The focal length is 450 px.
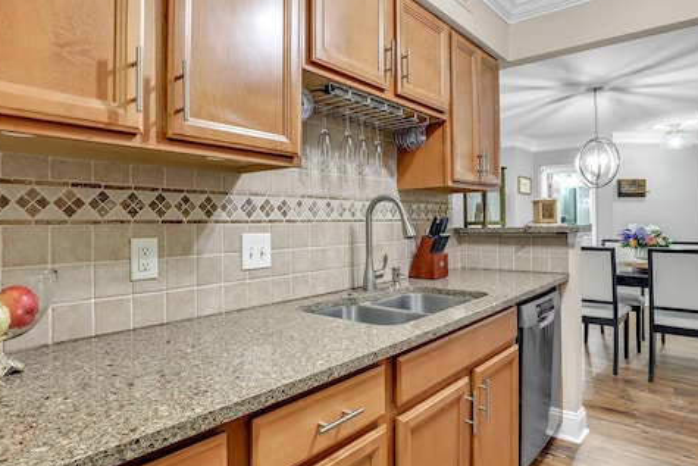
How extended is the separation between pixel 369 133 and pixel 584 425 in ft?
6.37

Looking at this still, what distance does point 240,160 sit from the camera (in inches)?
48.1

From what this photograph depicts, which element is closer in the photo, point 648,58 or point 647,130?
point 648,58

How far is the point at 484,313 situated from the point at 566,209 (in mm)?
6632

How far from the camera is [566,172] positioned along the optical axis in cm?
708

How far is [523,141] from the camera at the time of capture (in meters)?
6.79

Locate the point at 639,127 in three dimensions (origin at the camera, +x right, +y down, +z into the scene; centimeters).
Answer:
(392, -143, 598)

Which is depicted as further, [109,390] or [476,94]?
[476,94]

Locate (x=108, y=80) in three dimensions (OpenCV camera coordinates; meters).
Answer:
(-0.49, -0.31, 0.91)

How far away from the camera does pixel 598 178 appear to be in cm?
436

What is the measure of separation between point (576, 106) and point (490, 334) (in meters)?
4.28

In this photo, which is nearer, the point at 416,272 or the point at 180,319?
the point at 180,319

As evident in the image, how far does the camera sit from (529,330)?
191 centimetres

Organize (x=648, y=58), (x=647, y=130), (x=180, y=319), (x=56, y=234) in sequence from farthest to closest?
1. (x=647, y=130)
2. (x=648, y=58)
3. (x=180, y=319)
4. (x=56, y=234)

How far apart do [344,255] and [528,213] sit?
19.6 feet

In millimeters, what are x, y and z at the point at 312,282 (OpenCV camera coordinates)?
(-146, 197, 1803)

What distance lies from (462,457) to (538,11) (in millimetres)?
2381

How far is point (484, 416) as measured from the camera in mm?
1574

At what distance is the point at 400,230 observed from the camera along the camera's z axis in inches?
91.9

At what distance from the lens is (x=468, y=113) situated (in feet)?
7.44

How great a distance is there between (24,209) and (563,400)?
2.51 meters

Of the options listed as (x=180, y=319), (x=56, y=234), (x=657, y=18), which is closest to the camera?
(x=56, y=234)

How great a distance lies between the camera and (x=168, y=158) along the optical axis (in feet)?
3.92
